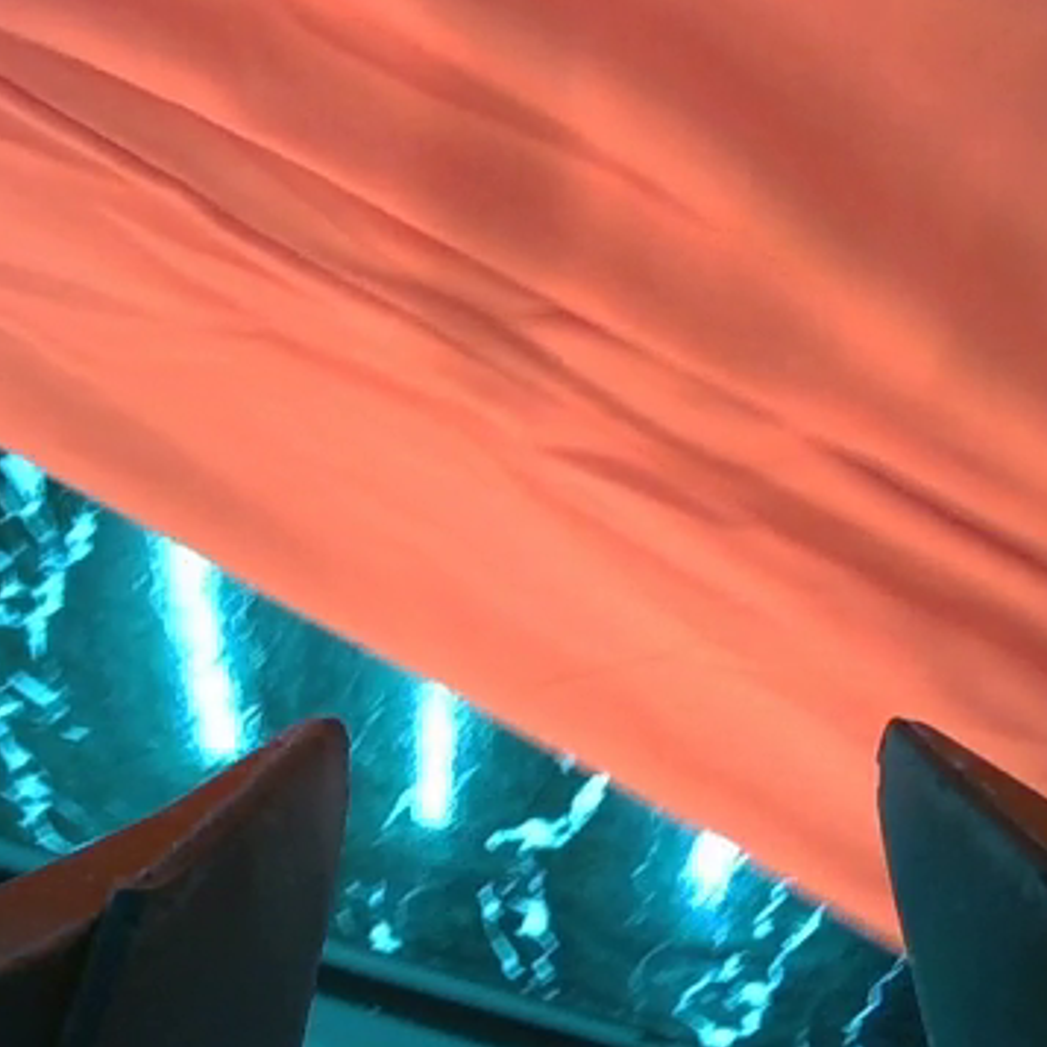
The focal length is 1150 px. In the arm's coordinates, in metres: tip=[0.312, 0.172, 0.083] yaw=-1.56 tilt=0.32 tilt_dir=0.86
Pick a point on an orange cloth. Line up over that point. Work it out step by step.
Orange cloth: pixel (749, 321)
Spot straight below the gripper: (712, 455)
Error right in the image ≈ 0.005 m
Error up in the image ≈ 0.028 m
Image right, in the arm's axes = (cos(yaw), sin(yaw)) = (cos(-1.56), sin(-1.56)) = (0.011, -1.000)
Image up, in the arm's axes = (-sin(yaw), cos(yaw)) = (1.000, 0.011)
Move = error right * image right + error up * image up = 0.005 * (0.011, -1.000) + 0.028 * (1.000, 0.011) = (0.028, -0.005) m
Goal = tip + move = (0.312, 0.172) + (0.028, -0.005) = (0.340, 0.167) m
Distance to move = sqrt(0.028^2 + (-0.005)^2) = 0.028 m
Already lined up (within 0.02 m)? 0.028 >= 0.02, so no
